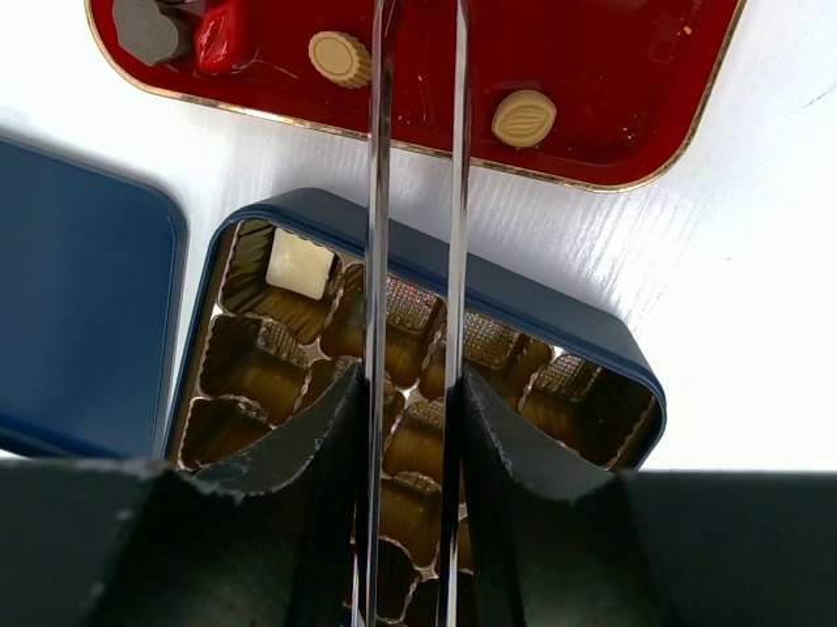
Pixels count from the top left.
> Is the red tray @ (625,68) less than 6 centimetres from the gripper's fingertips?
no
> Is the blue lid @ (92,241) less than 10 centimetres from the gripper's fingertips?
no
